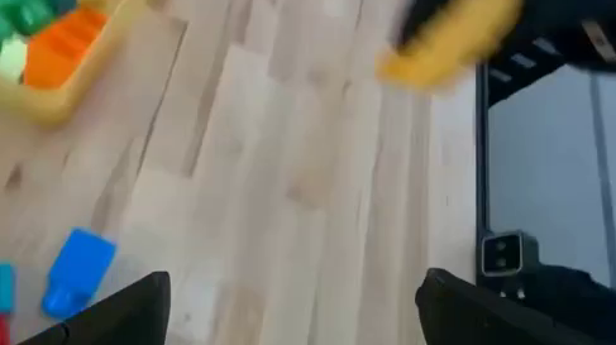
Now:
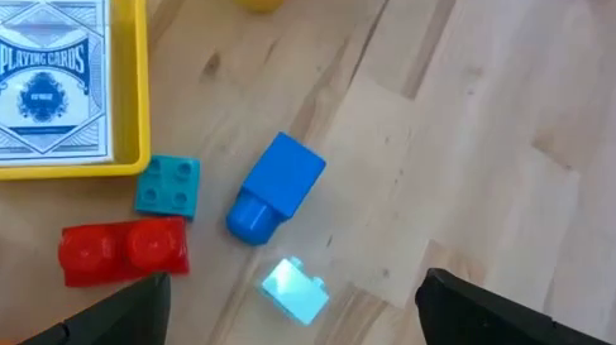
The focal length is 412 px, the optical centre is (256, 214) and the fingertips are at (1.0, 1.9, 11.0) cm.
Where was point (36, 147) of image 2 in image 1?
out of view
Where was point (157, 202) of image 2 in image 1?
out of view
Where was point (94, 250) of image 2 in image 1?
out of view
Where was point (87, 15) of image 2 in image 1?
out of view
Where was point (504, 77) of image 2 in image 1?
[260, 146]
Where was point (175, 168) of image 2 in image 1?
out of view
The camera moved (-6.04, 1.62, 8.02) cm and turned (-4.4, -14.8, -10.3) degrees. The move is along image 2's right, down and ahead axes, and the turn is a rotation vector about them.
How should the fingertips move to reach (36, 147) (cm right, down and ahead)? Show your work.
In image 1: out of view, so can't triangulate
Estimated depth ≈ 19.4 cm
Right of the camera = (x - centre x) × depth / focal length = (36 - 256) × 19.4 / 412 = -10.4 cm
Down from the camera = (y - centre y) × depth / focal length = (147 - 214) × 19.4 / 412 = -3.2 cm
Offset = (right, down, depth) - fingertips = (-10.4, -3.2, 19.4) - (1.0, 1.9, 11.0) = (-11.4, -5.1, 8.4) cm
Would closing now pinch that exact spot? no
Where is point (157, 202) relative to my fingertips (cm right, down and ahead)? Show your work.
In image 1: out of view, so can't triangulate
Estimated depth ≈ 21.7 cm
Right of the camera = (x - centre x) × depth / focal length = (157 - 256) × 21.7 / 412 = -5.2 cm
Down from the camera = (y - centre y) × depth / focal length = (202 - 214) × 21.7 / 412 = -0.6 cm
Offset = (right, down, depth) - fingertips = (-5.2, -0.6, 21.7) - (1.0, 1.9, 11.0) = (-6.2, -2.5, 10.7) cm
Would closing now pinch that exact spot? no
